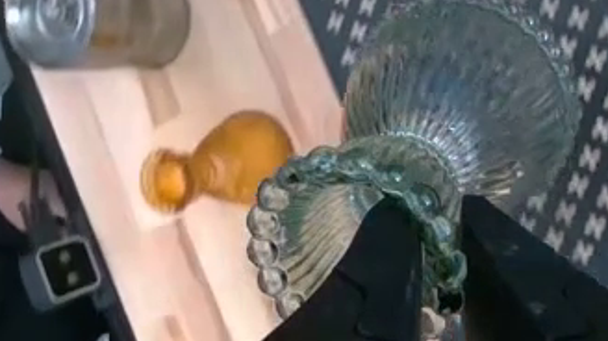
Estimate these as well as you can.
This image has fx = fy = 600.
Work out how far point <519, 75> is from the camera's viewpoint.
approximately 149 millimeters
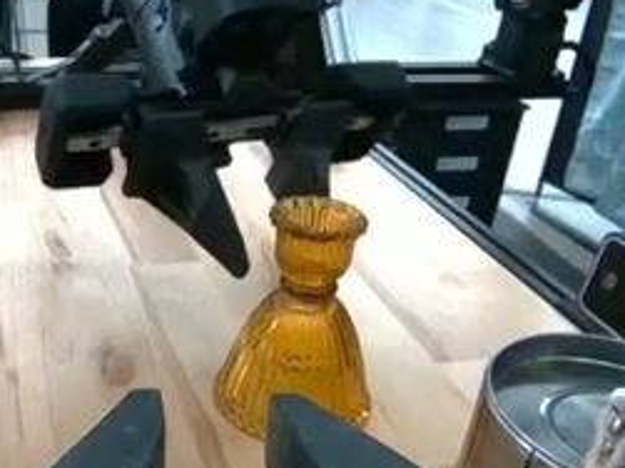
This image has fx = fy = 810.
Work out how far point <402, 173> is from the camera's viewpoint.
approximately 656 millimeters
